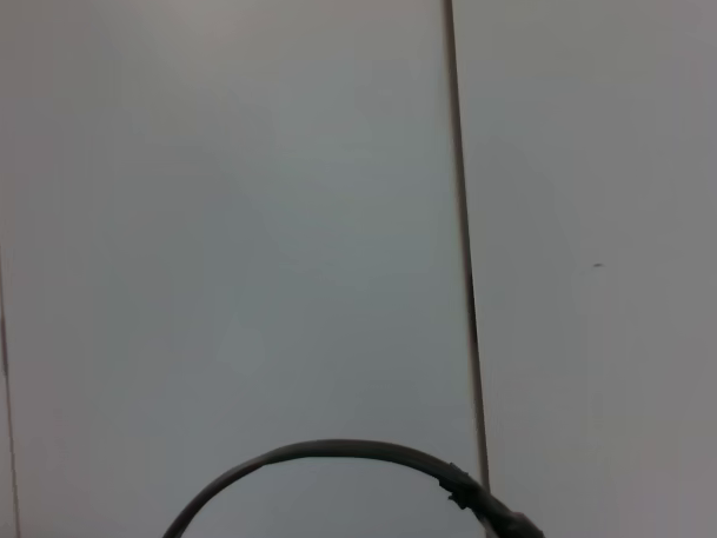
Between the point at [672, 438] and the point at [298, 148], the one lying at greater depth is the point at [298, 148].
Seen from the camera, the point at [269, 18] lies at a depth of 0.497 metres.
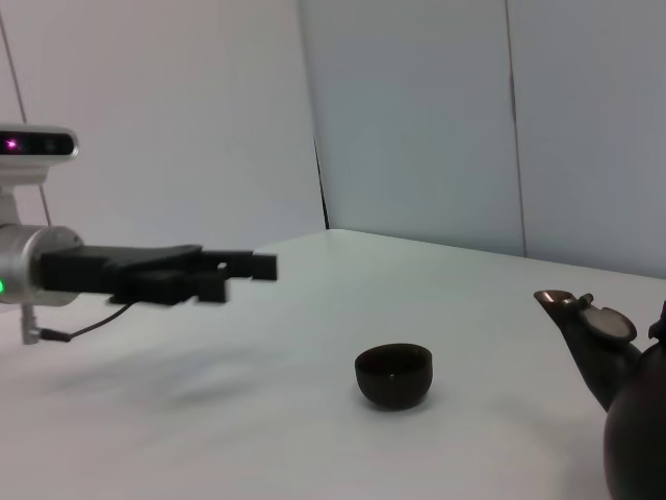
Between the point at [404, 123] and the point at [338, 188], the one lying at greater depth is the point at [338, 188].
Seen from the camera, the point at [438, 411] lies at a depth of 0.398 metres.
